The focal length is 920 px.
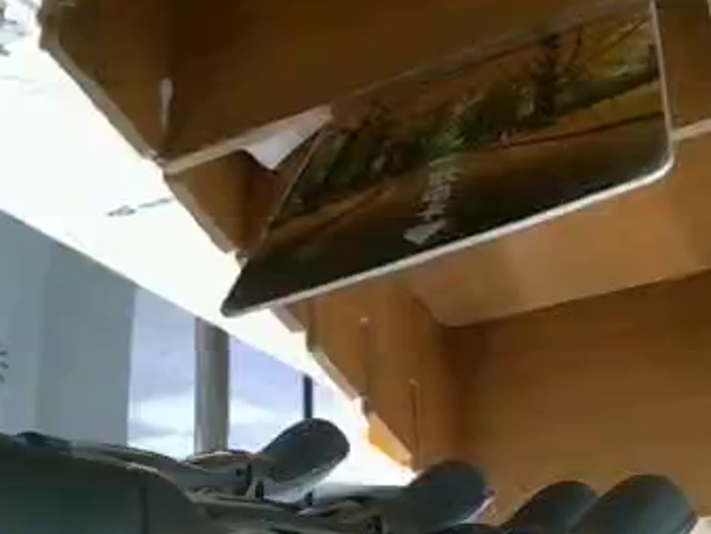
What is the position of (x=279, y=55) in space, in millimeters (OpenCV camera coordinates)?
(-13, -36, 160)

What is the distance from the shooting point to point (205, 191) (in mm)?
174

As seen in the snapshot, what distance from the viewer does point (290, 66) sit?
157mm

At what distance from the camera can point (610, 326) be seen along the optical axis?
0.24m

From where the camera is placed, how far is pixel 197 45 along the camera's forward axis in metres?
0.17

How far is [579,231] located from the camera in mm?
227

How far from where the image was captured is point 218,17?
172mm

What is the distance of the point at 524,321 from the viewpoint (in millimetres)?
254

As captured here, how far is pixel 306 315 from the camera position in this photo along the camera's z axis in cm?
19.9

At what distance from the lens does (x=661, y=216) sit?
0.719 feet

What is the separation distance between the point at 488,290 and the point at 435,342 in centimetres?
2.2

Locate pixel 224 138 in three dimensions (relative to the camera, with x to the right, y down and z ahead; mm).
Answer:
(-22, -22, 160)

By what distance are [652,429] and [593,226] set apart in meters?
0.05

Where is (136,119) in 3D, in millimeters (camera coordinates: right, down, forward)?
(-38, -26, 163)

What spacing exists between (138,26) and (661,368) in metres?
0.15
